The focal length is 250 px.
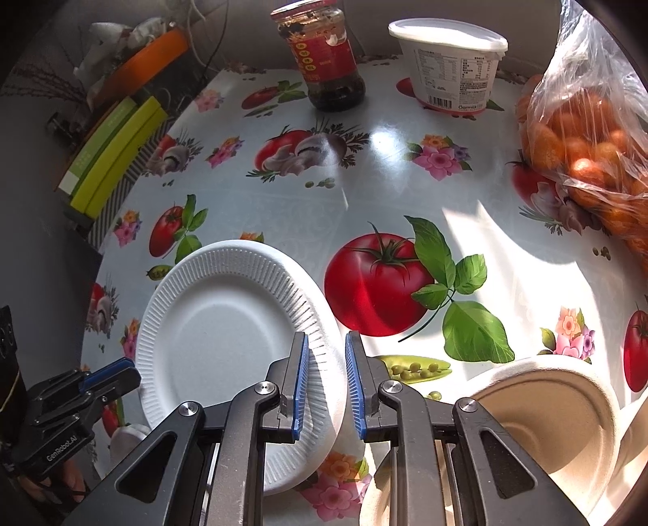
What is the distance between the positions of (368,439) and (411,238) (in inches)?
4.95

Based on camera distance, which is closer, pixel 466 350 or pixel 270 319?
pixel 466 350

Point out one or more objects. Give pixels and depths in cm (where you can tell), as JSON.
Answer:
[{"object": "beige bowl", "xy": [547, 409]}, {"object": "white ribbed paper plate", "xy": [219, 324], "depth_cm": 16.0}, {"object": "chili sauce jar", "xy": [324, 53]}, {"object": "white lidded tub", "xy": [450, 61]}]

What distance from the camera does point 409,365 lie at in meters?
0.129

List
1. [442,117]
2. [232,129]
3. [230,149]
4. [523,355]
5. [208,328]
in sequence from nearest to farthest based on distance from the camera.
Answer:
[523,355]
[208,328]
[442,117]
[230,149]
[232,129]

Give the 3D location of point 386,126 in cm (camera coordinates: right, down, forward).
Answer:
(6.1, -14.1, 20.2)

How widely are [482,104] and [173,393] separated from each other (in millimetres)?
385

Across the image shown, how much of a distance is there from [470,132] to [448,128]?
0.071 ft

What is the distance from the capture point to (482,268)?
134mm

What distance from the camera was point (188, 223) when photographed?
9.31 inches

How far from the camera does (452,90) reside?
0.161 meters

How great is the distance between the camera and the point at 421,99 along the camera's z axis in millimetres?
201

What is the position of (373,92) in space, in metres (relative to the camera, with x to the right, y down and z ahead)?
(0.059, -0.215, 0.233)

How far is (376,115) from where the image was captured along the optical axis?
0.213 meters

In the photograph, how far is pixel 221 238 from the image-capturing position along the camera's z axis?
21.0cm

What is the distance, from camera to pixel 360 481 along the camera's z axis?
109mm

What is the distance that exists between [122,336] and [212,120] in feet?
1.140

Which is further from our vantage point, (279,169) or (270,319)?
(279,169)
